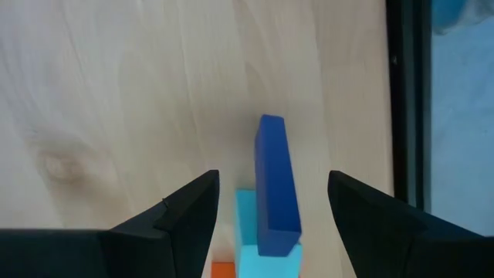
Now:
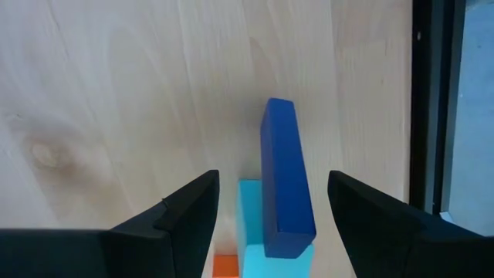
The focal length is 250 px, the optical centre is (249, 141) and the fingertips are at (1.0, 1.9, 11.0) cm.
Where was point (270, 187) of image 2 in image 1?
[262, 193]
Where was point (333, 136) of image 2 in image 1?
[321, 149]
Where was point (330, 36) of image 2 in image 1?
[315, 59]
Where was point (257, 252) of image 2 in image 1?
[251, 251]
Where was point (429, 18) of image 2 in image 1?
[402, 43]
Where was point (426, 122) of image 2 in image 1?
[405, 135]
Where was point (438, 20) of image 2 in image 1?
[409, 45]
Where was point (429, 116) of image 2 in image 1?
[407, 130]
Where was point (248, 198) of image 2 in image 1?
[244, 205]
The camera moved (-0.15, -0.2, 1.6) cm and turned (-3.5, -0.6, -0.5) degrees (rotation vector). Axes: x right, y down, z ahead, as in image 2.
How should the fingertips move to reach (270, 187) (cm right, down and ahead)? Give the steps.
Match in image 1: (262, 193)
Lens distortion: small
With the camera's turn undone = (262, 193) rotated by (3.5, 0.6, 0.5) degrees = (264, 177)
Shift in y = 177 - 187 = -10 px
Pixels from centre = 177 - 141 = 36 px
Depth = (focal length * move down - pixels from centre * move ahead) / shift = (250 * (-0.2) - 36 * 1.6) / (-10) = (-50 - 57.6) / (-10) = -107.6 / (-10) = 10.8 cm
Right of the camera = (x - centre x) * depth / focal length = (270 - 249) * 10.8 / 250 = 0.9 cm
Down from the camera = (y - centre y) * depth / focal length = (187 - 141) * 10.8 / 250 = 2.0 cm
From the fingertips = (right, down, depth) - fingertips = (0.9, 2.0, 10.8) - (1.0, 1.9, 11.0) = (-0.1, 0.1, -0.2) cm
Between the fingers? yes
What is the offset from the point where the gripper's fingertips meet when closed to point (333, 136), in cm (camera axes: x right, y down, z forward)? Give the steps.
Match in image 1: (321, 149)
Lens distortion: small
With the camera's turn undone = (321, 149) rotated by (3.5, 0.6, 0.5) degrees = (324, 134)
Shift in x = 324 - 333 = -9 px, too small to triangulate
Estimated depth ~ 17.5 cm
Right of the camera = (x - centre x) * depth / focal length = (333 - 249) * 17.5 / 250 = 5.9 cm
Down from the camera = (y - centre y) * depth / focal length = (136 - 141) * 17.5 / 250 = -0.3 cm
From the fingertips = (right, down, depth) - fingertips = (5.9, -0.3, 17.5) - (1.0, 1.9, 11.0) = (4.9, -2.2, 6.5) cm
Between the fingers? no
